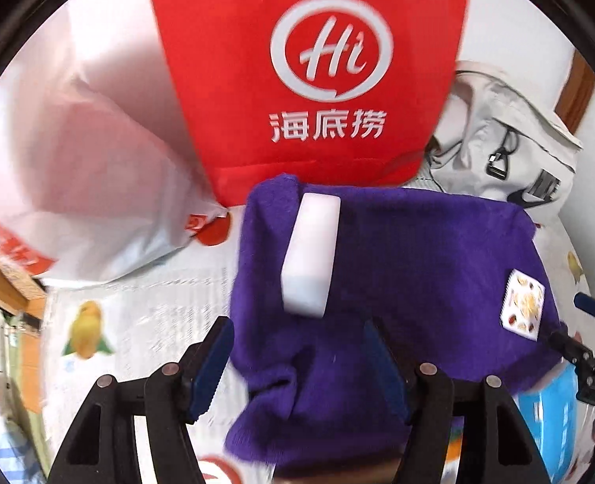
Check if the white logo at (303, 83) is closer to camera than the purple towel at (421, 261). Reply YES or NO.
YES
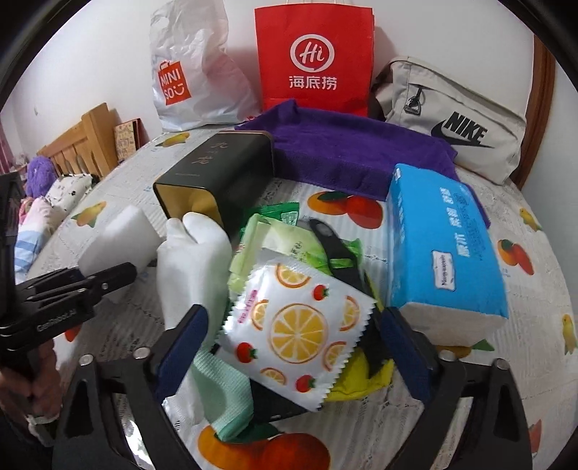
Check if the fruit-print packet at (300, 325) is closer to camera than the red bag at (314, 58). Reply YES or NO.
YES
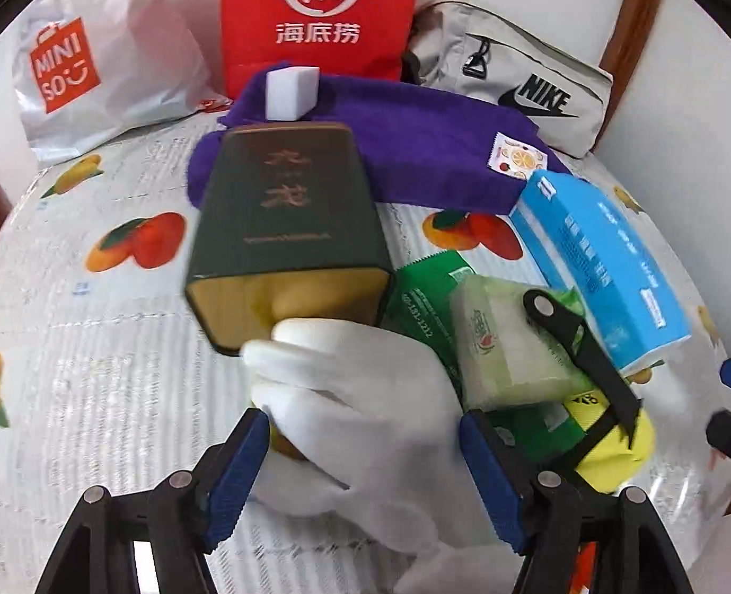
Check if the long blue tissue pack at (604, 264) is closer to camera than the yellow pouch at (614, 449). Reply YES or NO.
NO
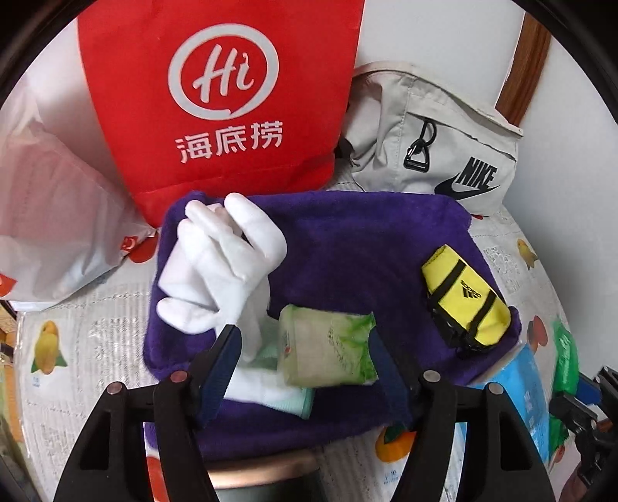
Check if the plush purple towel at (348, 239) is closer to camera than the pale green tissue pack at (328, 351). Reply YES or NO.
NO
